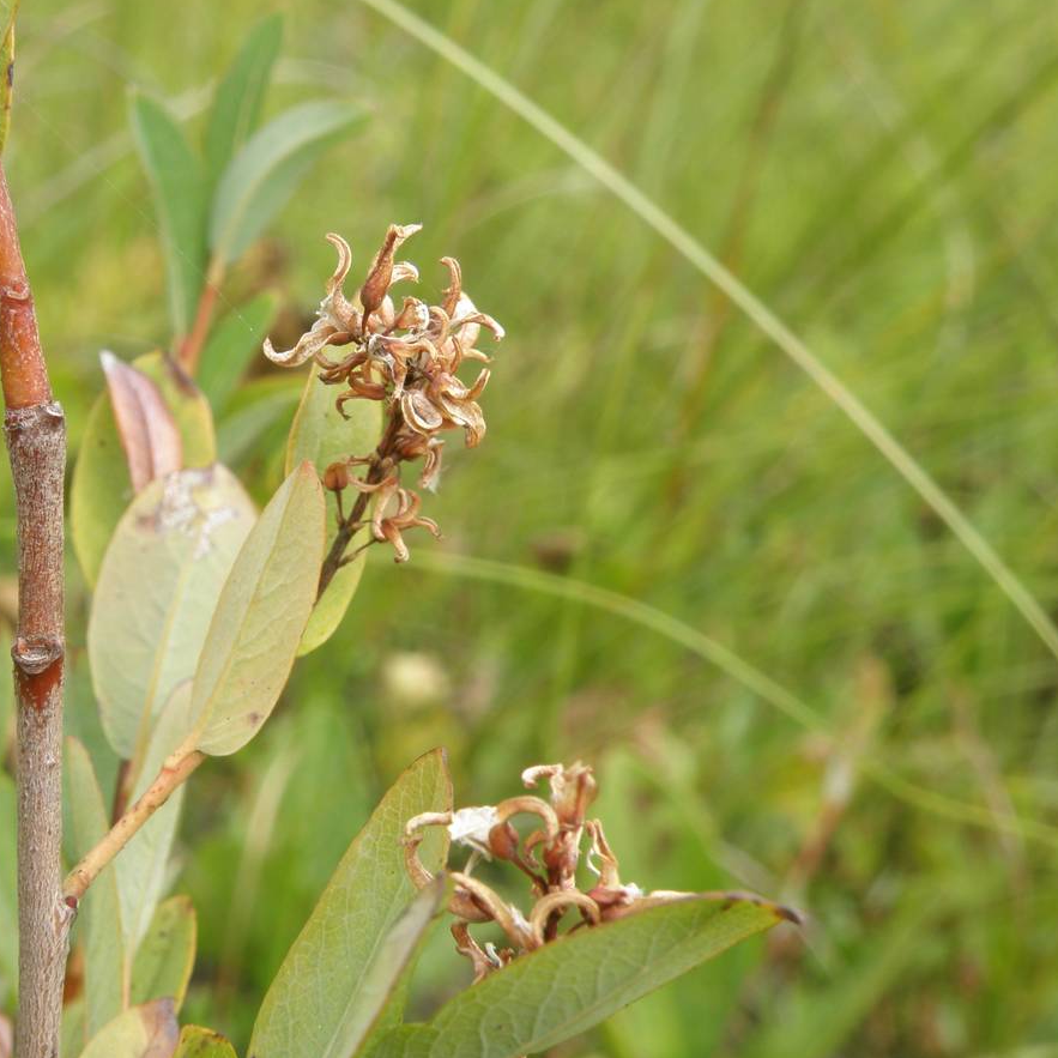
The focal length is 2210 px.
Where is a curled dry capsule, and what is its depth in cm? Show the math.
Location: (398, 378)
Edges: (392, 224), (407, 556)
Apparent span = sqrt((407 - 392)^2 + (556 - 224)^2) = 332 px
Actual span ≈ 2.2 cm
Depth = focal length * actual span / apparent span = 2210 * 2.2 / 332 = 14.6 cm
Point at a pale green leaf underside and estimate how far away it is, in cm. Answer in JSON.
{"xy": [550, 999], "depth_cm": 13.6}
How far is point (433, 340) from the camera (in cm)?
14.6
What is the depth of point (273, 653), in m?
0.146
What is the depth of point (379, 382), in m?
0.151
